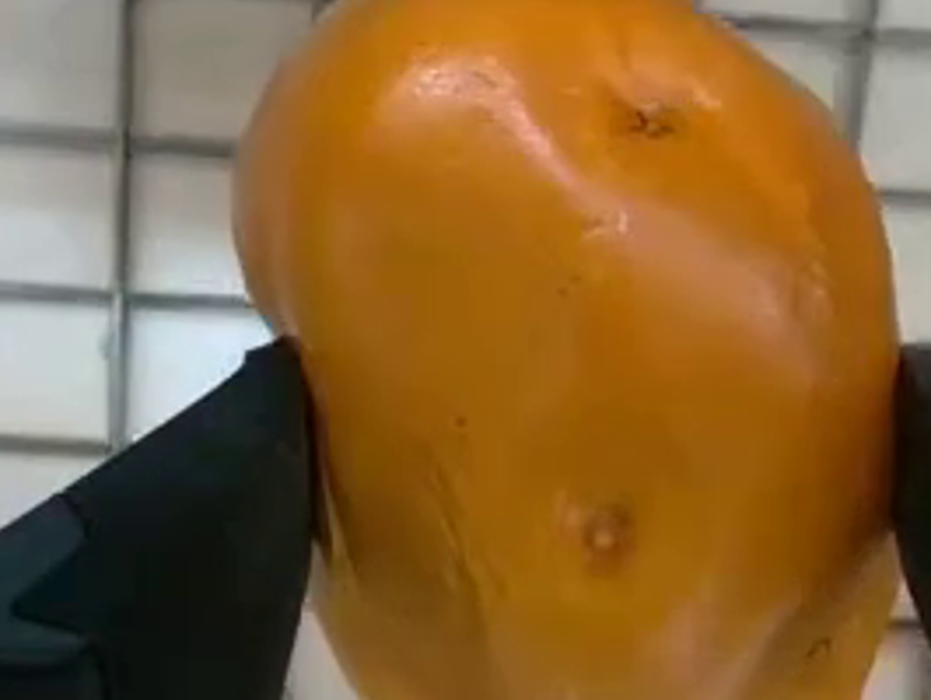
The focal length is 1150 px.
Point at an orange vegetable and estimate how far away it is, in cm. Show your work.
Pixel: (561, 222)
Opposite edges: (313, 390), (890, 390)
Span in pixels = 890 - 313 = 577 px
Real span: about 5.0 cm
Distance = focal length * real span / span in pixels = 1150 * 5.0 / 577 = 10.0 cm
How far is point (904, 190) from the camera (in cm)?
18.9
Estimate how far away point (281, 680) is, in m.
0.091
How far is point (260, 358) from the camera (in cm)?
10.3
